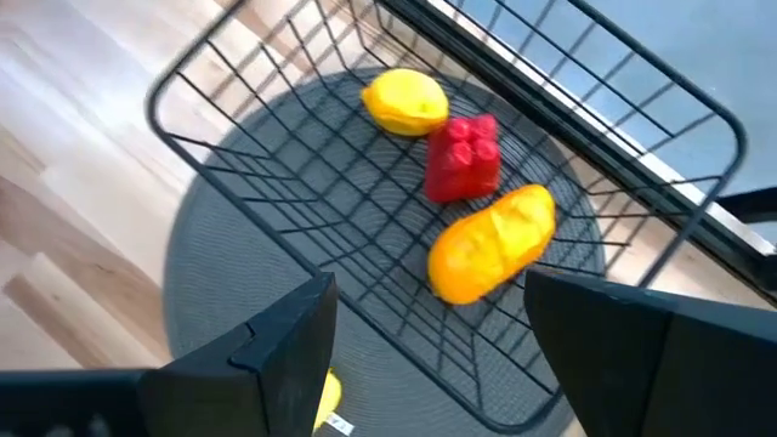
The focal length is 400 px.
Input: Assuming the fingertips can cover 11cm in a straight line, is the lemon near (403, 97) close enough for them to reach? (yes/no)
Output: No
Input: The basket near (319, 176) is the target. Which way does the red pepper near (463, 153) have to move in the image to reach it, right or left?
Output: left
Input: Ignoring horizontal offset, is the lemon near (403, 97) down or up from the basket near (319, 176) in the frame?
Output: up
